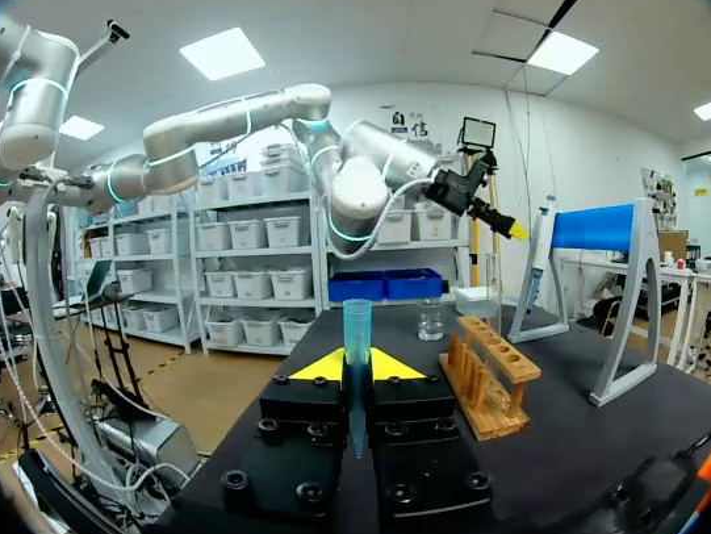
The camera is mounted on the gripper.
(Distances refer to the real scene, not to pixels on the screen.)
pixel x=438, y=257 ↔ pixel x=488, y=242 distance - 0.52 m
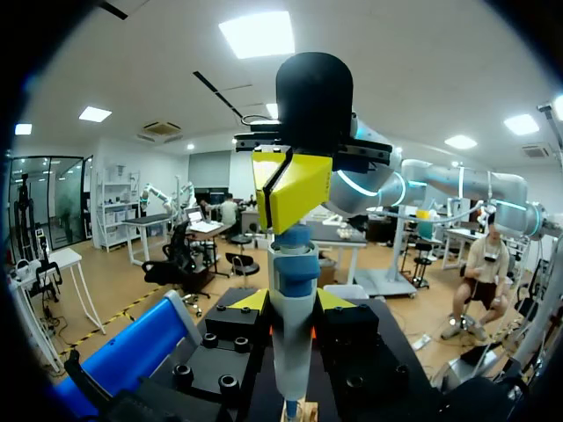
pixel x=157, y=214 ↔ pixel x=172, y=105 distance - 2.05 m
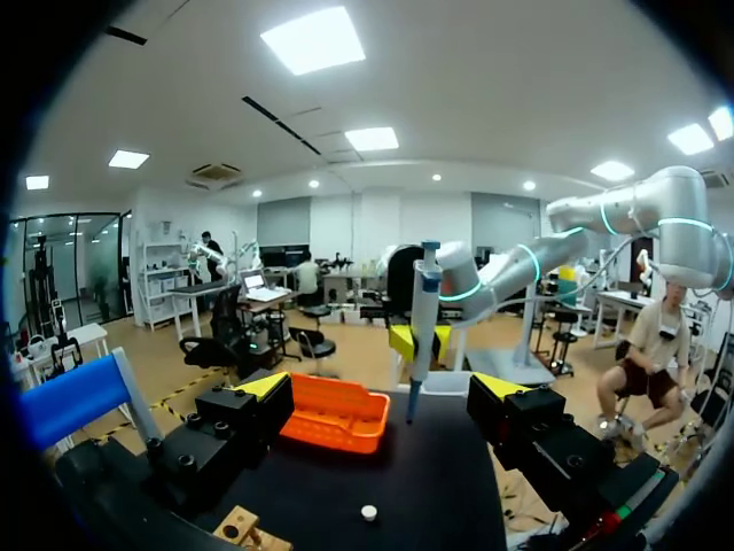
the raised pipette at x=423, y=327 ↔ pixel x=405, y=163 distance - 3.76 m
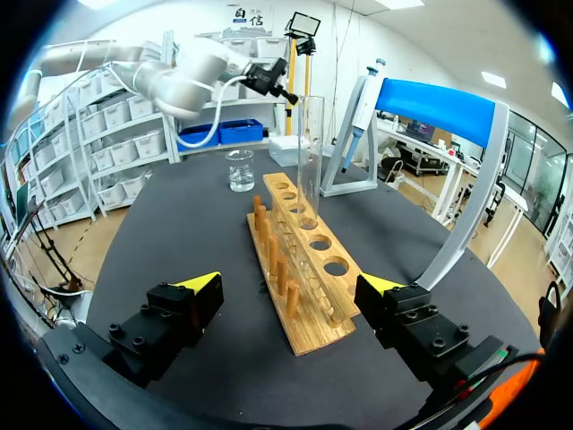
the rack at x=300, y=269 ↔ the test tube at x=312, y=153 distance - 0.15 m
